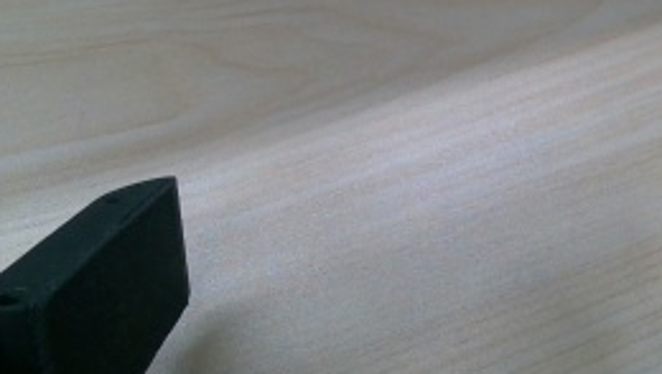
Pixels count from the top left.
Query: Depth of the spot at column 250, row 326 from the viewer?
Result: Close to 11.2 centimetres.
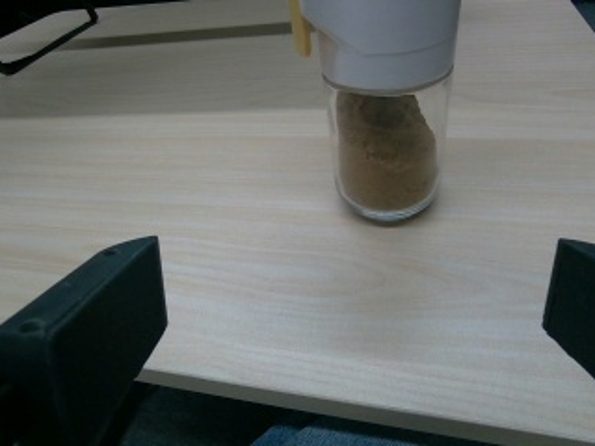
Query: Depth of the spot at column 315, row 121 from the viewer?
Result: Close to 30.3 centimetres.
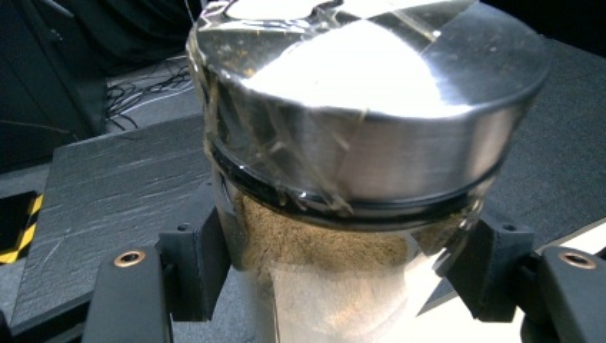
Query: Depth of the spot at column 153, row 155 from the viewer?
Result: Close to 21.4 centimetres.
